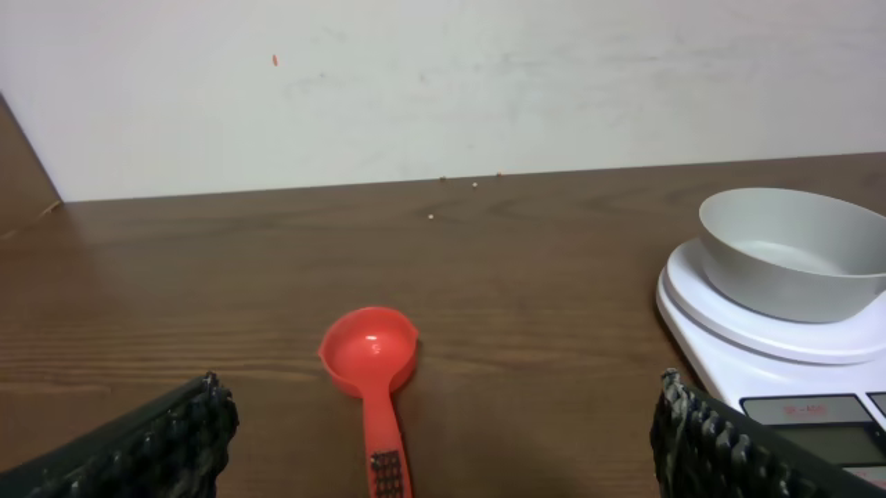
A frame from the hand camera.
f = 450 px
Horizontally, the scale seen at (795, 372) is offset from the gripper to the right.
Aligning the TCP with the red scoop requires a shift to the left.
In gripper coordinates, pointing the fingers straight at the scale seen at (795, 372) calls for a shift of 20.9 cm right and 11.1 cm down.
